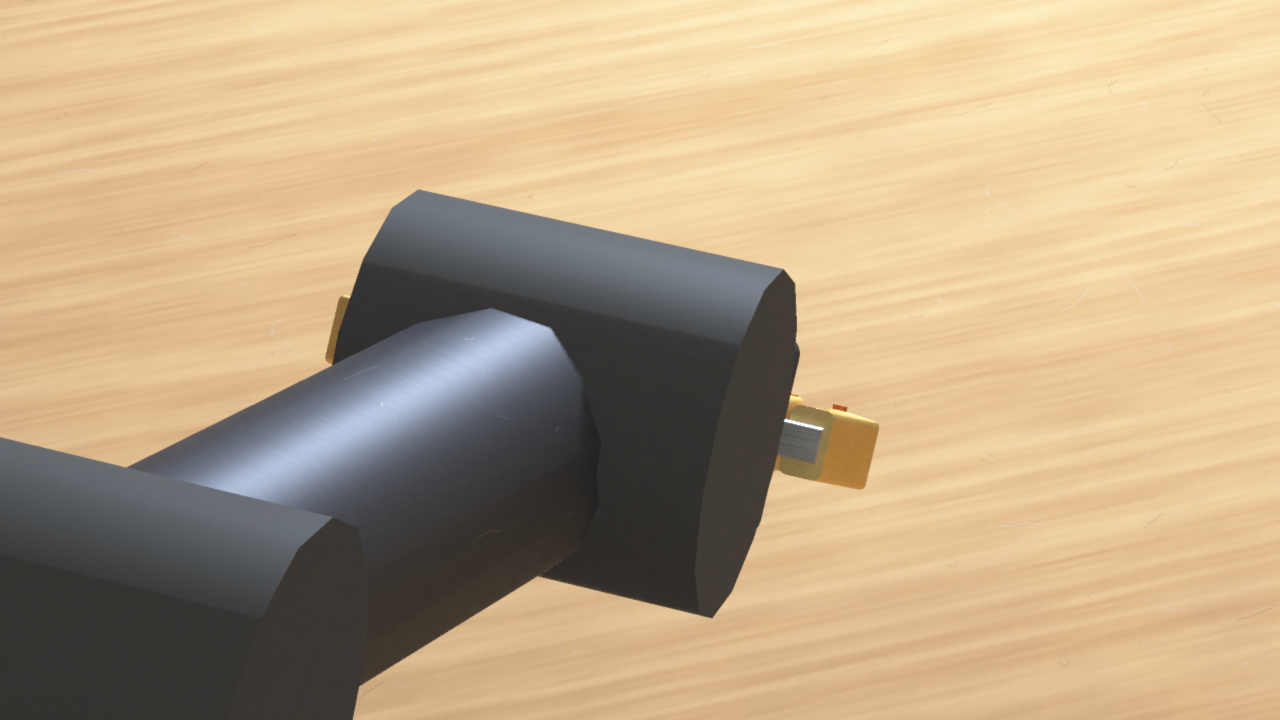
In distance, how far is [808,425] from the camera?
1001mm

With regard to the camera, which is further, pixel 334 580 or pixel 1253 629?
pixel 1253 629

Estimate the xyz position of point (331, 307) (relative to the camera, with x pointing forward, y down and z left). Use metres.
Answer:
(1.445, -0.021, 0.124)

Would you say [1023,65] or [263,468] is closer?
[263,468]

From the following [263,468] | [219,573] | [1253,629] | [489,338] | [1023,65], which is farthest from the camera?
[1023,65]

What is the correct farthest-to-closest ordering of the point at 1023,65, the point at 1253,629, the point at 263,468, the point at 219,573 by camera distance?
the point at 1023,65
the point at 1253,629
the point at 263,468
the point at 219,573

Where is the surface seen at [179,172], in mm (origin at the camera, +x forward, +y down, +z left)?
(1505, -78, 193)

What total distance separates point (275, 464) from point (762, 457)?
0.165 meters

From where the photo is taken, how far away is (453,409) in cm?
78.1

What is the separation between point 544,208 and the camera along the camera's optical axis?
1491 millimetres

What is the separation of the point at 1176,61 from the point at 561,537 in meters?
0.818

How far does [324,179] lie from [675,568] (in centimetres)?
71.0

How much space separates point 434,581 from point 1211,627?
0.616 meters

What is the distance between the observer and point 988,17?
1589 millimetres

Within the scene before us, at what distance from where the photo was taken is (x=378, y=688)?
51.02 inches

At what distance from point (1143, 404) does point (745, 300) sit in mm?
614

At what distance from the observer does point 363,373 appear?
782 mm

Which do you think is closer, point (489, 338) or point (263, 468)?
point (263, 468)

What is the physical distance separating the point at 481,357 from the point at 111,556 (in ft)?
0.451

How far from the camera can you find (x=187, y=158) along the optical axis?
59.54 inches

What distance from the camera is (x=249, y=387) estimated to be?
1.410m

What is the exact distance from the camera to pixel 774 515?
1362mm

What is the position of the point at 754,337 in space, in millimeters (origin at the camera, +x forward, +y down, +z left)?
(824, -5, -26)
